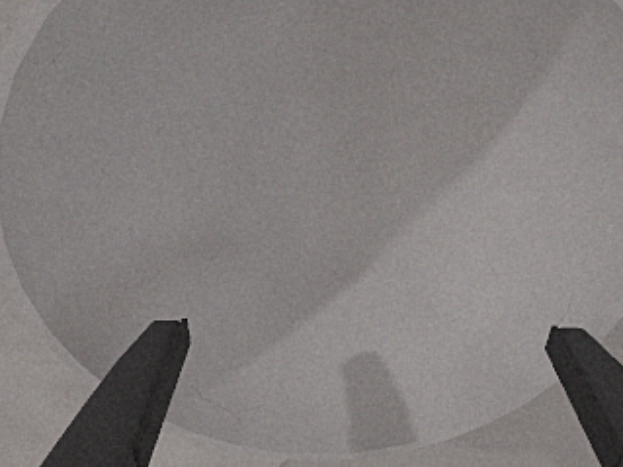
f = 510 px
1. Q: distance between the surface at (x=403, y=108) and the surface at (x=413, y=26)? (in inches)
0.9
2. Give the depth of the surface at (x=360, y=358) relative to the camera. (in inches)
6.4
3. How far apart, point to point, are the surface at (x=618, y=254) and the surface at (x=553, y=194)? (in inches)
0.9
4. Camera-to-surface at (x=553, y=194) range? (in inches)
5.2
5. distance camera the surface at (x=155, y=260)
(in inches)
5.7
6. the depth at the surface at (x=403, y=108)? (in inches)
5.4
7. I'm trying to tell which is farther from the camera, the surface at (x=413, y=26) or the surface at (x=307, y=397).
surface at (x=307, y=397)
